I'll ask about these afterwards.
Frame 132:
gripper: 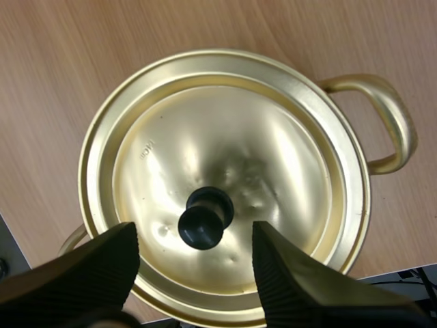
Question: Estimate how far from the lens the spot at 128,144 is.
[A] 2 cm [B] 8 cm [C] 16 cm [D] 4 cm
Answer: [C]

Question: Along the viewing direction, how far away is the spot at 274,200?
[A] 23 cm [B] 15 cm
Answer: [B]

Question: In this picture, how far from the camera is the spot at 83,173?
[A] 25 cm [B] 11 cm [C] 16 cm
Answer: [C]

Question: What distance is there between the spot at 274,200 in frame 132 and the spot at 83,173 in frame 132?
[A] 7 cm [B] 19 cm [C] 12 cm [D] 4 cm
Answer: [C]

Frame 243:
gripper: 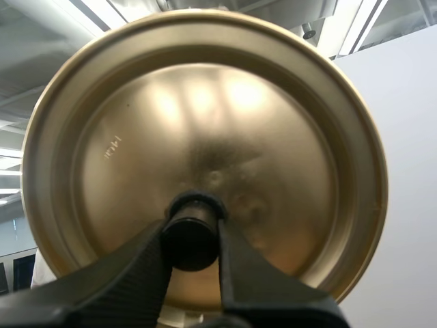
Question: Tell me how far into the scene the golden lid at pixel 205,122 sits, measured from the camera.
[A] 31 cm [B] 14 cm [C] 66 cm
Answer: [B]

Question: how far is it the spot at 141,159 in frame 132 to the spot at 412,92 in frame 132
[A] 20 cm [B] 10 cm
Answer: [A]

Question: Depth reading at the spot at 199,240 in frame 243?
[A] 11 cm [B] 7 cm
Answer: [A]

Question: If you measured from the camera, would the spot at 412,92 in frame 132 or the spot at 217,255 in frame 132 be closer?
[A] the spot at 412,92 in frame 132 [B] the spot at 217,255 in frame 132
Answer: [B]

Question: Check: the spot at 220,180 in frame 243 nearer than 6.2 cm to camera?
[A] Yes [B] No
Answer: [B]

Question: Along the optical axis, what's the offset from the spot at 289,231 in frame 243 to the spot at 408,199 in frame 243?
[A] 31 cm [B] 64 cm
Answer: [A]

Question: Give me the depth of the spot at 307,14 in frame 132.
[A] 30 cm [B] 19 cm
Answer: [B]

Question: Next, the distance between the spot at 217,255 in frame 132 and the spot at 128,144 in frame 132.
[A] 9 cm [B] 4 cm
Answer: [A]

